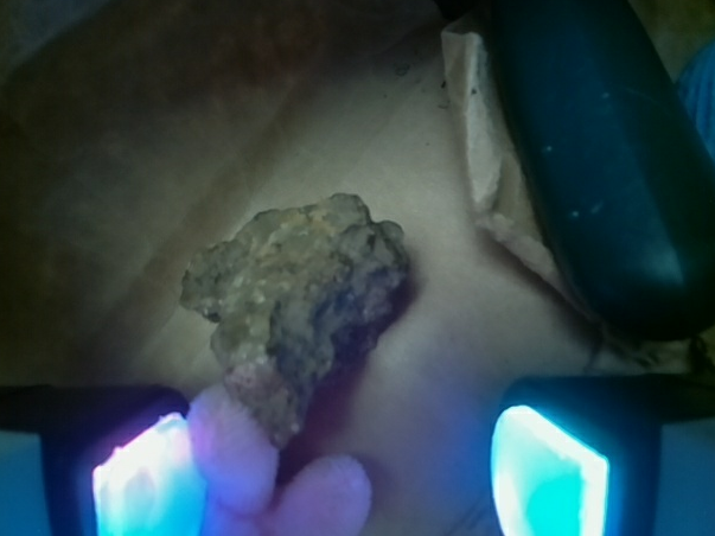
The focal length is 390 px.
Report the depth value at the spot at pixel 358,32. Answer in m. Use a full sentence.
The spot at pixel 358,32 has a depth from the camera of 0.09 m.
Checking: how far is the spot at pixel 19,362 from the spot at pixel 85,164? Answer in m. Use a full sentence.
The vector from the spot at pixel 19,362 to the spot at pixel 85,164 has a length of 0.04 m.
In this picture, how far from the camera is the spot at pixel 19,362? Answer in m. Use a full sentence.
The spot at pixel 19,362 sits 0.07 m from the camera.
Find the distance between the spot at pixel 85,164 and the camera. Answer in m. Use a full sentence.
In this image, the depth of the spot at pixel 85,164 is roughly 0.07 m.
Where along the depth axis is the spot at pixel 457,319, counting from the camera? Answer in m. Use a full sentence.
Measured from the camera, the spot at pixel 457,319 is 0.08 m away.
Straight-line distance, the spot at pixel 358,32 to the spot at pixel 538,49? Answer in m. Use a full sentence.
The actual distance between the spot at pixel 358,32 and the spot at pixel 538,49 is close to 0.04 m.
Work out how far the spot at pixel 538,49 is from the camera's viewpoint. Answer in m. Use a full sentence.
Seen from the camera, the spot at pixel 538,49 lies at a depth of 0.07 m.
Quick one: depth of the spot at pixel 270,236? Answer in m. Use a full sentence.
The distance between the lens and the spot at pixel 270,236 is 0.06 m.
